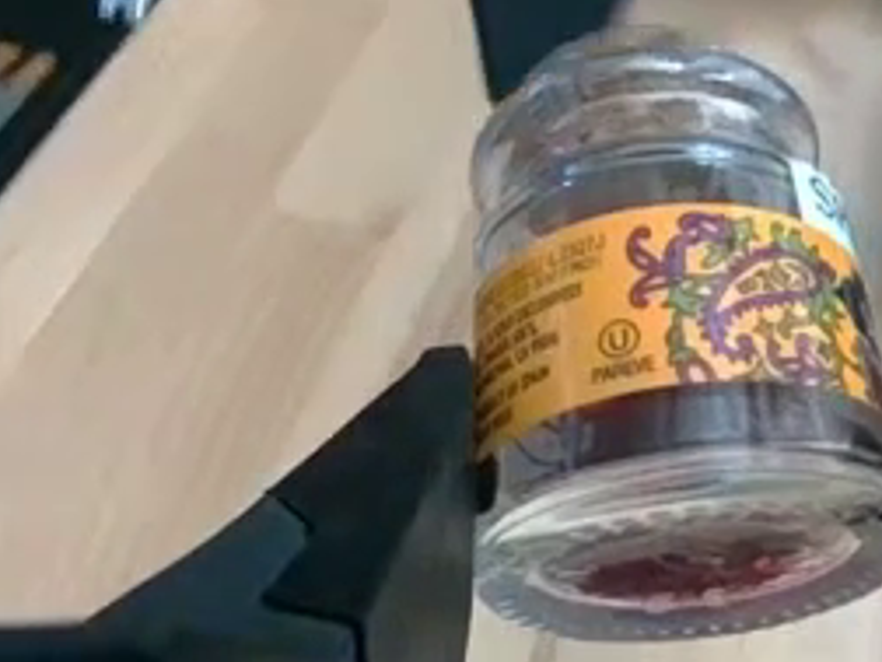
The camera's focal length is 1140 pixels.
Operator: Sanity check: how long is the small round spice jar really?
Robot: Roughly 6.1 cm.
